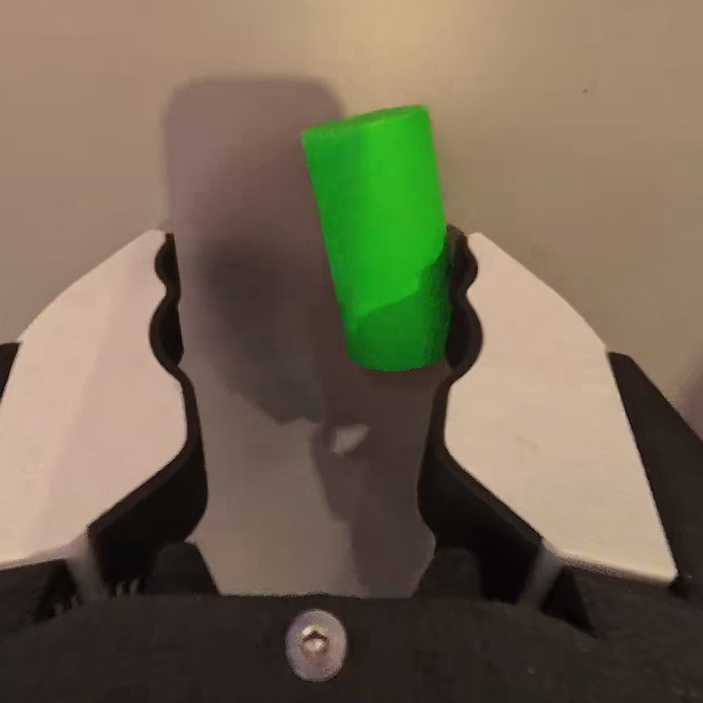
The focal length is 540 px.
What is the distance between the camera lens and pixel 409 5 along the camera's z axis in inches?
4.84

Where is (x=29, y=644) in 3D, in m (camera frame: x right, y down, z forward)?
(-0.030, 0.026, 0.052)

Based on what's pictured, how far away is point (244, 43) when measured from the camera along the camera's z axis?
12.5cm

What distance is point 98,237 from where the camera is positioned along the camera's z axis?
0.15 metres

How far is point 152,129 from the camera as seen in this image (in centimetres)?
13.4

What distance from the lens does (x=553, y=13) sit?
0.413ft

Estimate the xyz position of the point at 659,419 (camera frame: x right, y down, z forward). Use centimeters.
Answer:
(4.4, 0.8, 8.3)

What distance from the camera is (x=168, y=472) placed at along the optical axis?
0.07 metres

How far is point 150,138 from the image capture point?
135mm

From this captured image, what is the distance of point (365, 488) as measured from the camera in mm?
193

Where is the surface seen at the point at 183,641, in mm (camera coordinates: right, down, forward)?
(-16, 26, 54)

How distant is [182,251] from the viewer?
0.15 m
